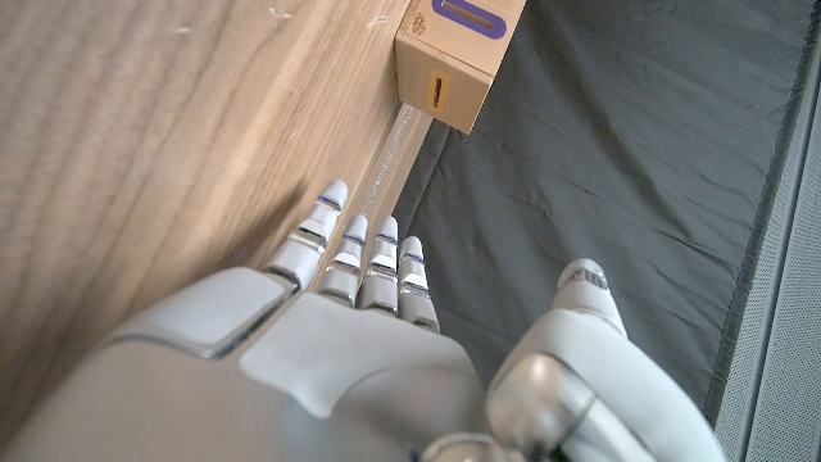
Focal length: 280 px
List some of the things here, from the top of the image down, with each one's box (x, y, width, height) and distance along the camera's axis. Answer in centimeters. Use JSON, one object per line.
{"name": "black fabric sheet", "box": [395, 0, 418, 407], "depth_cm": 72.0}
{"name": "wooden box", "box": [395, 0, 130, 133], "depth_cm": 23.8}

